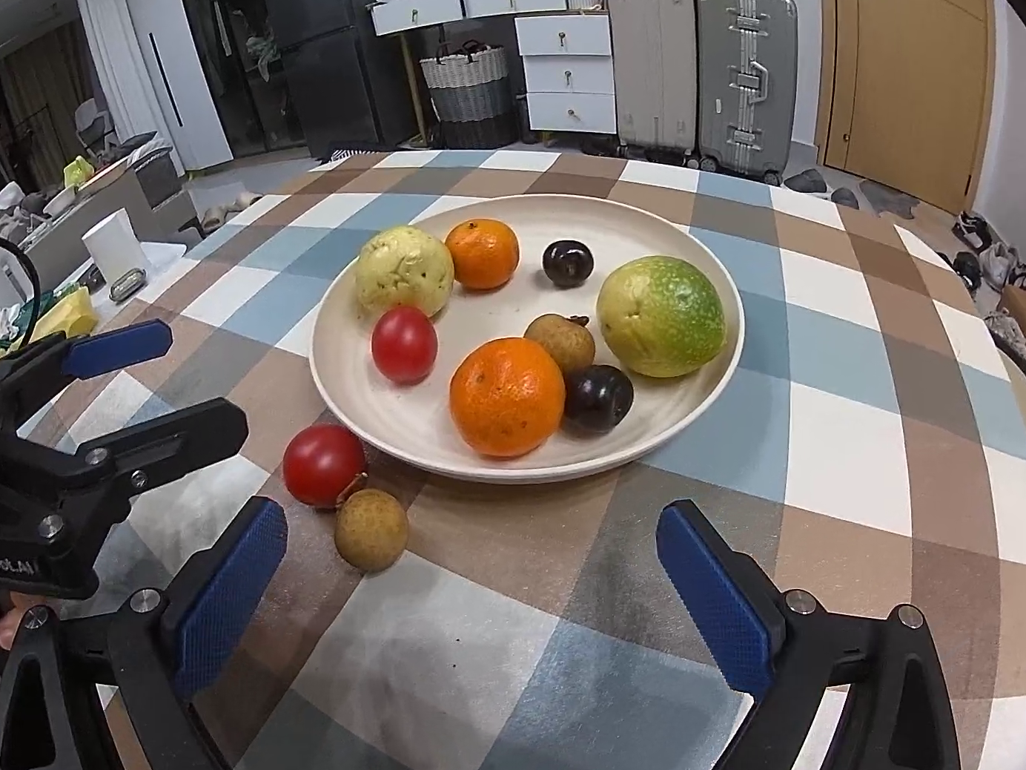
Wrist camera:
Grasp planning: width of the red tomato, in mm? -> 29 millimetres
Need depth of the red tomato from the camera. (in mm) -> 188 millimetres
Not the pixel distance, the real one: how far is the loose longan @ (372,529) from the cream plate @ (635,223), in mm? -> 213 millimetres
closer to camera: the loose longan or the cream plate? -> the loose longan
